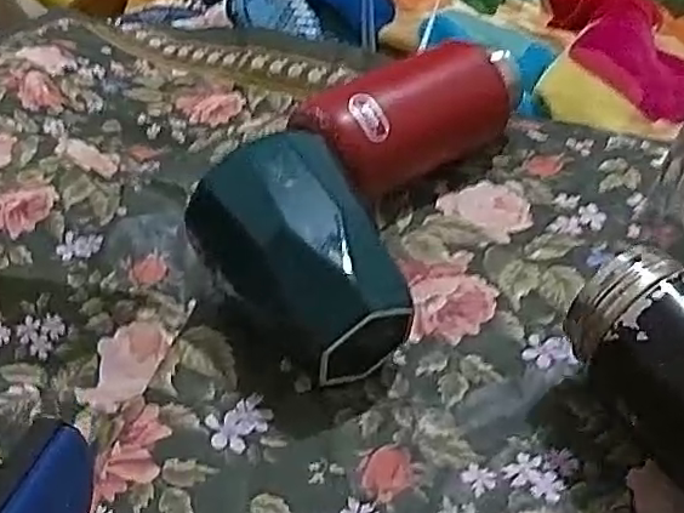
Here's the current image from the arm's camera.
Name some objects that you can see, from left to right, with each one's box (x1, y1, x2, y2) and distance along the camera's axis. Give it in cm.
1. dark green cup: [186, 131, 414, 387], 27.8 cm
2. red thermos bottle: [290, 42, 521, 201], 34.8 cm

